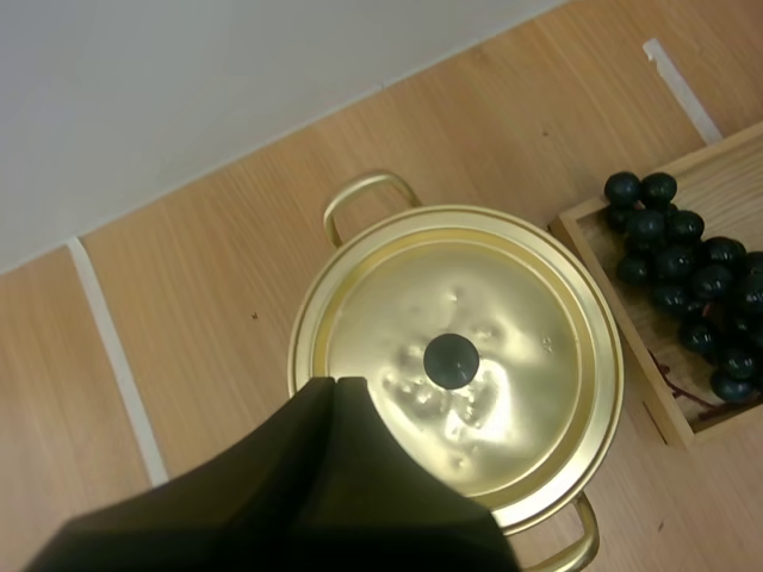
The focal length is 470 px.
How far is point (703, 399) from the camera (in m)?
0.285
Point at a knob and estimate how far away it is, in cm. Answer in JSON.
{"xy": [451, 359], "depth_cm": 21.5}
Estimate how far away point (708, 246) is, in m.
0.267
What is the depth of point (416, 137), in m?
0.339
